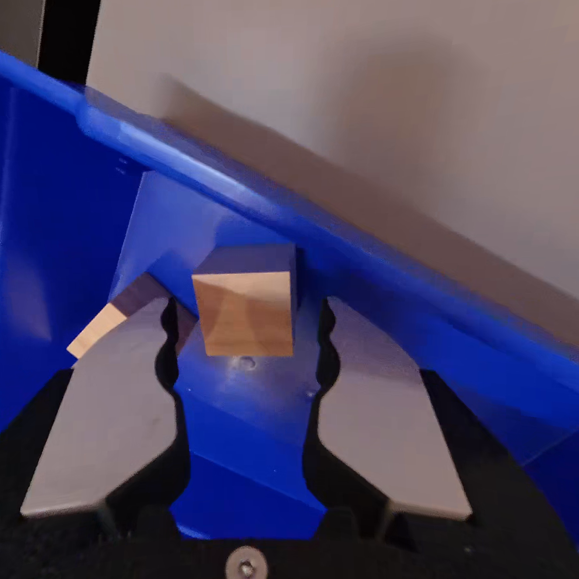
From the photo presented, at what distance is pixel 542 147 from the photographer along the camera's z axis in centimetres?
15.5

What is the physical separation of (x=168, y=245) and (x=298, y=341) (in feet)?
0.278

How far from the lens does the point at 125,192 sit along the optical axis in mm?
152

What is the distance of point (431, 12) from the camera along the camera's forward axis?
14.0 centimetres

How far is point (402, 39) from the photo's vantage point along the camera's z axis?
5.61 inches

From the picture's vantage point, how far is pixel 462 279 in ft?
0.581

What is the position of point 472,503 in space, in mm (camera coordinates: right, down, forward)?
(31, 37, 61)

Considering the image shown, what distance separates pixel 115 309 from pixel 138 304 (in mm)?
14

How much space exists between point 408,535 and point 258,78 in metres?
0.156

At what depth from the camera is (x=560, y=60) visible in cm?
14.4

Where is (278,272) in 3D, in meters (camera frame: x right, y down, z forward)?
(-0.006, -0.006, 0.135)

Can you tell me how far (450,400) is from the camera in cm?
8.4

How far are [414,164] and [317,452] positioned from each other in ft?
0.424

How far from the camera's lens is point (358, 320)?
0.369ft

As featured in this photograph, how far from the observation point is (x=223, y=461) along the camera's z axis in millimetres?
234

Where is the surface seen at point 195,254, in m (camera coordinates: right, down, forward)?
(-0.048, -0.016, 0.175)

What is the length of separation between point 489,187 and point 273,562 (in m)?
0.161

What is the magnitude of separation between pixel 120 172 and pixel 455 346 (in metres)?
0.176
